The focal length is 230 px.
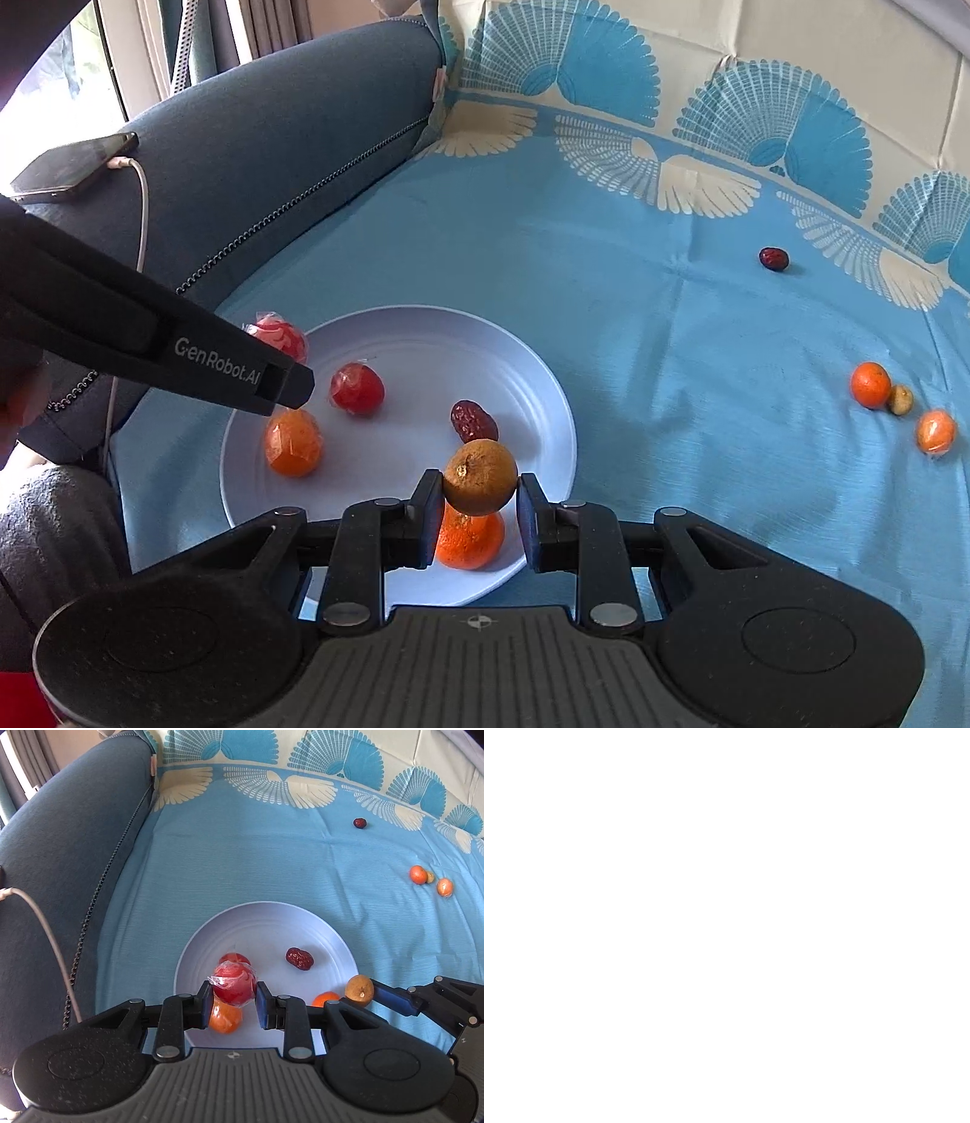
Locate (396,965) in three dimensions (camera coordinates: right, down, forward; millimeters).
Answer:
(216, 45, 245)

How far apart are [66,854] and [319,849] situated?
369mm

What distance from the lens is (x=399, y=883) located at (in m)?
0.315

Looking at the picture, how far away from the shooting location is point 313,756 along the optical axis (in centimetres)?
39.0

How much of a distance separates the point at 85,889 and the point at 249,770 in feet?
1.442

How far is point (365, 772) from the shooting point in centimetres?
39.9

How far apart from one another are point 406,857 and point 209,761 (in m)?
0.476

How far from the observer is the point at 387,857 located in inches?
13.40

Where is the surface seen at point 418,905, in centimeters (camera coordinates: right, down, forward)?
(31.8, -4.7, 29.5)

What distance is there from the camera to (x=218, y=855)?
324mm

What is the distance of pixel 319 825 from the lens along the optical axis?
36.8 centimetres

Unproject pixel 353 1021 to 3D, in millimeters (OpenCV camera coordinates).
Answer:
(49, 37, 79)

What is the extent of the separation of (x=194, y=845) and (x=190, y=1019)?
29.3 centimetres

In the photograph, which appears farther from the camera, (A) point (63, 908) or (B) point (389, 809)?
(B) point (389, 809)

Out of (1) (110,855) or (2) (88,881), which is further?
(1) (110,855)

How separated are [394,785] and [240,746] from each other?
43.3cm

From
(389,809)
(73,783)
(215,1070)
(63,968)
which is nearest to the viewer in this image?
(215,1070)

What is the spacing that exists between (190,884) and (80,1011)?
0.209m

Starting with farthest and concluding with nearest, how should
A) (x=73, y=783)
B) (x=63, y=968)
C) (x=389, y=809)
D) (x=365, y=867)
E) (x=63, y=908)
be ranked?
(x=389, y=809)
(x=365, y=867)
(x=73, y=783)
(x=63, y=908)
(x=63, y=968)

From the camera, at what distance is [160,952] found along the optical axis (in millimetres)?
246

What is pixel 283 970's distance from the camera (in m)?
0.243

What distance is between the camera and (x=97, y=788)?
0.238 metres

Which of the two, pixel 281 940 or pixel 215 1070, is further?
pixel 281 940
